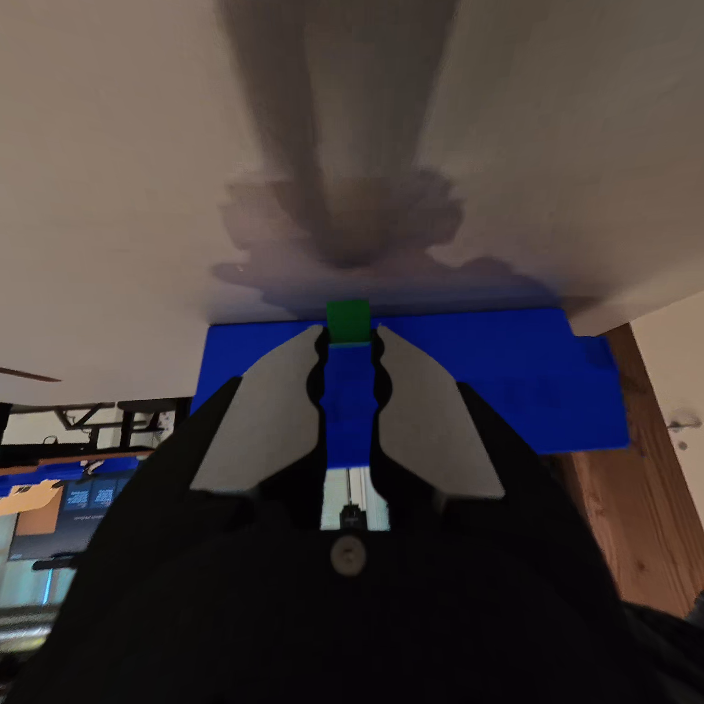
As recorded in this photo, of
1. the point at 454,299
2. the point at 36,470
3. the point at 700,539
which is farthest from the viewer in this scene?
the point at 36,470

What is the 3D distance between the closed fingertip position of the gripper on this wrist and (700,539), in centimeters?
68.0

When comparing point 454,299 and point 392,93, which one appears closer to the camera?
point 392,93

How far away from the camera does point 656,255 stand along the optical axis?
0.164 m

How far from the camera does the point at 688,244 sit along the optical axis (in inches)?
6.16

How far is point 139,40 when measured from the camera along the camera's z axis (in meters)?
0.064

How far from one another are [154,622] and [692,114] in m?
0.177

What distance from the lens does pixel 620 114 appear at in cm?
8.7

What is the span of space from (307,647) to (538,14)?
0.411 feet

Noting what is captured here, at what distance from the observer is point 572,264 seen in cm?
16.9

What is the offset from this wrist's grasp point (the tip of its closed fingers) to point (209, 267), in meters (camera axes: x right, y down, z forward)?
(-0.070, -0.032, 0.003)

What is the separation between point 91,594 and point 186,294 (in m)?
0.153

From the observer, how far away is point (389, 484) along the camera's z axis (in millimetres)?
73

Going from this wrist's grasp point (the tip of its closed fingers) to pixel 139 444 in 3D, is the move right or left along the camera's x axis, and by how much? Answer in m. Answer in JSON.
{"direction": "left", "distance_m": 2.381}

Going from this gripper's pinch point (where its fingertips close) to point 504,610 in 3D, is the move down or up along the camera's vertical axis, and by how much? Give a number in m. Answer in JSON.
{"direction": "down", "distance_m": 0.048}

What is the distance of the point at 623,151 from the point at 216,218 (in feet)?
0.479

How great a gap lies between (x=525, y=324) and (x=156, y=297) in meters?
0.245

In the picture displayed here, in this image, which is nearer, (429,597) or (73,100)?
(429,597)

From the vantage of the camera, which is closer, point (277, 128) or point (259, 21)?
point (259, 21)

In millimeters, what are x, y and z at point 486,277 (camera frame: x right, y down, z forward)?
(80, -44, 176)

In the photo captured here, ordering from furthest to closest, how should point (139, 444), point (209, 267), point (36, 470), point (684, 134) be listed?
1. point (139, 444)
2. point (36, 470)
3. point (209, 267)
4. point (684, 134)

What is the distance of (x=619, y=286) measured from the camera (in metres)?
0.199

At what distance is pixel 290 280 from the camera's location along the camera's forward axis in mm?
163

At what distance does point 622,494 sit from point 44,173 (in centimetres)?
70.8

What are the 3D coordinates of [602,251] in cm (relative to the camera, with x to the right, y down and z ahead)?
(13.4, -5.4, 15.8)

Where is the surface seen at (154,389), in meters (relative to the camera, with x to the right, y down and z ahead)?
(-0.276, 0.053, 0.413)

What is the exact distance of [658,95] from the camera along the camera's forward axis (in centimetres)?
8.3
